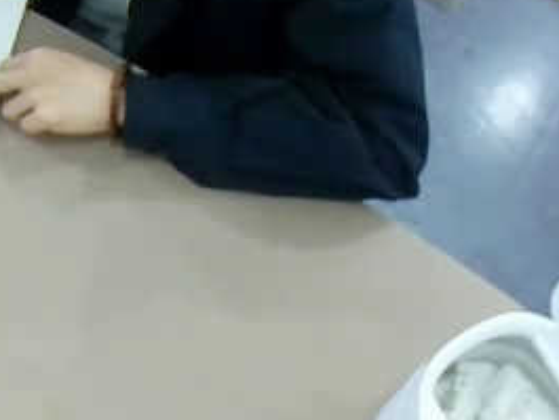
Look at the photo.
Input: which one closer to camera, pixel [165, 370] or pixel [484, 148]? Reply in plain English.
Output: It looks like pixel [165, 370] is nearer.
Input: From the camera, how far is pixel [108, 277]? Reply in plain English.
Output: The depth is 60.8 centimeters.
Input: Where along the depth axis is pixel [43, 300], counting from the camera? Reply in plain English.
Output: It's 59.1 centimeters away.
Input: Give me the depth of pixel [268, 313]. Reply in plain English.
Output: Maybe 61.0 centimeters.
